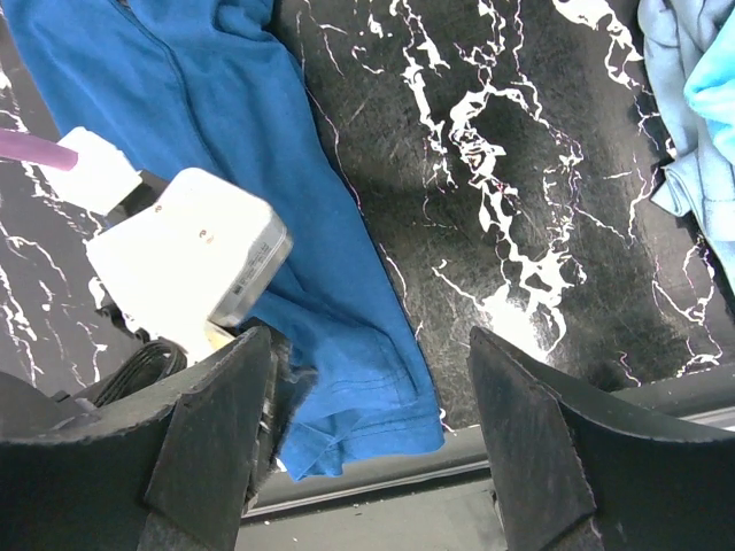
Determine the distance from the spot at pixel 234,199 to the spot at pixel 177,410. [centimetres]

Roughly 8.0 cm.

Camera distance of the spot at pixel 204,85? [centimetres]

Looks like 29.4 cm.

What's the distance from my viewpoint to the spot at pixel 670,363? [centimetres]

Somewhere near 28.8 cm.

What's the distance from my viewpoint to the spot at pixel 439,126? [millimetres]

279 mm, roughly.

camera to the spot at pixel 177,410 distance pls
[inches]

I'd estimate 3.2 in.

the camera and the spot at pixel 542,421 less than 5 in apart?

Yes.

